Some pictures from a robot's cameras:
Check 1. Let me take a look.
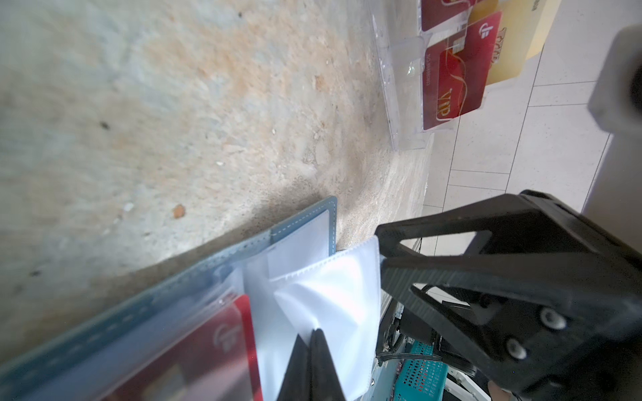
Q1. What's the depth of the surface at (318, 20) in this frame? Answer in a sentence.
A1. I'd estimate 0.103 m.

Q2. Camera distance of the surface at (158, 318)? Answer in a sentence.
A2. It's about 0.062 m away.

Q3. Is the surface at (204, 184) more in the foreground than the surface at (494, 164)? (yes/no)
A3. Yes.

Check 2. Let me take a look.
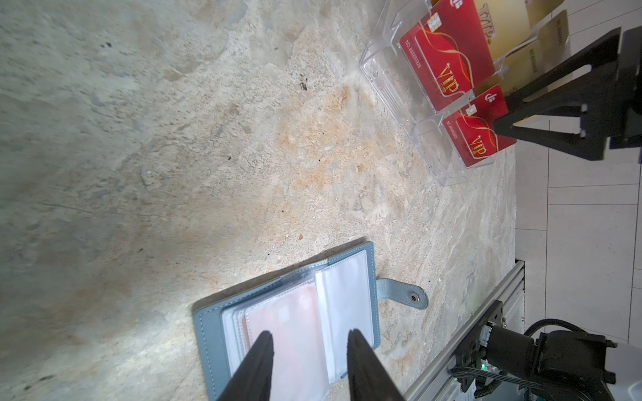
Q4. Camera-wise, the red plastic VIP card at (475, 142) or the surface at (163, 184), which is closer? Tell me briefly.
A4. the surface at (163, 184)

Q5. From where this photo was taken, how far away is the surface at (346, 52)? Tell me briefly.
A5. Around 0.197 m.

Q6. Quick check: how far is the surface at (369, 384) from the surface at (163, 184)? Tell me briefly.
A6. 0.128 m

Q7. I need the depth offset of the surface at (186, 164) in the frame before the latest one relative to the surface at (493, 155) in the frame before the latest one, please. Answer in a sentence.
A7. That's about -0.480 m.

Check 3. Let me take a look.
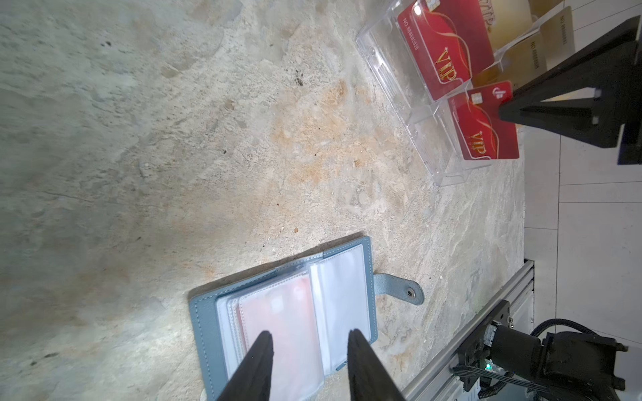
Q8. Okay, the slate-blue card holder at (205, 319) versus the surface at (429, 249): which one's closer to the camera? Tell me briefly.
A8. Should be the slate-blue card holder at (205, 319).

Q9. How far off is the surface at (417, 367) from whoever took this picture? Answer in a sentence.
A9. The depth is 0.293 m.

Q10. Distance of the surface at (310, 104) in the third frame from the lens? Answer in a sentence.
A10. It's roughly 0.182 m from the lens.

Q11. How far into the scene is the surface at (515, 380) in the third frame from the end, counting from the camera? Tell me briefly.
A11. Approximately 0.101 m.

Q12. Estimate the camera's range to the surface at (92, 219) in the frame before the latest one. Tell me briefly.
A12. Looks like 0.106 m.

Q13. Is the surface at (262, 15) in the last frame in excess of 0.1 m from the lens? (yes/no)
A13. Yes.

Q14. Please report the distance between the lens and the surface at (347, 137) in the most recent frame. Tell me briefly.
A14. Depth: 0.206 m.

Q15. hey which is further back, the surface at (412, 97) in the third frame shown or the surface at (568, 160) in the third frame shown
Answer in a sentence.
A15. The surface at (568, 160) in the third frame shown is the more distant one.

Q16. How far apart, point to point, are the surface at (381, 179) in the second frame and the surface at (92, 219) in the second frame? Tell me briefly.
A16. About 0.220 m apart.

